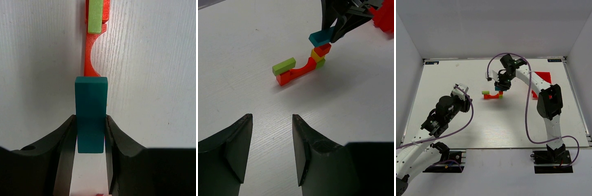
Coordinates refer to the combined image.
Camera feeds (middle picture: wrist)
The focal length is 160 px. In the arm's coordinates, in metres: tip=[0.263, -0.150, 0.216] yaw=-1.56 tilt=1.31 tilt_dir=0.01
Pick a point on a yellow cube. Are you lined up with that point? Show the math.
Yellow cube: pixel (315, 54)
Going straight down, the gripper lands at: (275, 147)
Offset right in the image ≈ 0.092 m
Offset up in the image ≈ 0.205 m
Image right, in the arm's axes = (cos(yaw), sin(yaw)) = (cos(-1.56), sin(-1.56)) = (0.011, -1.000)
Image up, in the arm's axes = (-sin(yaw), cos(yaw)) = (1.000, 0.011)
Move = offset right × image right + offset up × image up = 0.092 × (0.011, -1.000) + 0.205 × (1.000, 0.011) = (0.206, -0.090) m
New position = tip + move = (0.263, -0.150) + (0.206, -0.090) = (0.469, -0.240) m
Length of the move = √(0.206² + (-0.090)²) = 0.225 m
Lined up (within 0.02 m)? 0.225 ≥ 0.02, so no
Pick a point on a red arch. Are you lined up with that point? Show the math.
Red arch: pixel (299, 73)
Going straight down, the gripper lands at: (275, 147)
Offset right in the image ≈ 0.056 m
Offset up in the image ≈ 0.171 m
Image right, in the arm's axes = (cos(yaw), sin(yaw)) = (cos(-1.56), sin(-1.56)) = (0.011, -1.000)
Image up, in the arm's axes = (-sin(yaw), cos(yaw)) = (1.000, 0.011)
Move = offset right × image right + offset up × image up = 0.056 × (0.011, -1.000) + 0.171 × (1.000, 0.011) = (0.172, -0.054) m
New position = tip + move = (0.263, -0.150) + (0.172, -0.054) = (0.435, -0.204) m
Length of the move = √(0.172² + (-0.054)²) = 0.180 m
Lined up (within 0.02 m)? 0.180 ≥ 0.02, so no
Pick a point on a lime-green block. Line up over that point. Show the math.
Lime-green block: pixel (284, 65)
Going straight down, the gripper lands at: (275, 147)
Offset right in the image ≈ 0.018 m
Offset up in the image ≈ 0.154 m
Image right, in the arm's axes = (cos(yaw), sin(yaw)) = (cos(-1.56), sin(-1.56)) = (0.011, -1.000)
Image up, in the arm's axes = (-sin(yaw), cos(yaw)) = (1.000, 0.011)
Move = offset right × image right + offset up × image up = 0.018 × (0.011, -1.000) + 0.154 × (1.000, 0.011) = (0.154, -0.016) m
New position = tip + move = (0.263, -0.150) + (0.154, -0.016) = (0.417, -0.166) m
Length of the move = √(0.154² + (-0.016)²) = 0.155 m
Lined up before moving (within 0.02 m)? 0.155 ≥ 0.02, so no
